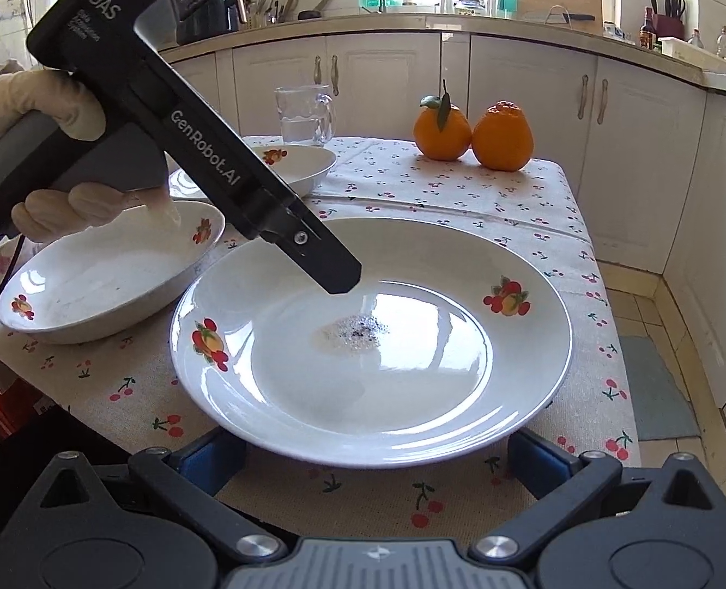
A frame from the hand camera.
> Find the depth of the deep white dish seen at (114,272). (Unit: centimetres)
26.9 centimetres
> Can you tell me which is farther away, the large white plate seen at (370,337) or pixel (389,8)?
pixel (389,8)
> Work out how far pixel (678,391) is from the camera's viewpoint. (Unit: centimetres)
82.4 centimetres
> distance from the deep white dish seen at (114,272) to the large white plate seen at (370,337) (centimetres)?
21.1 centimetres
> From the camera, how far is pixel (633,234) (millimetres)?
1112 millimetres
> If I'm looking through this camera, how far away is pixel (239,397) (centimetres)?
15.1 centimetres
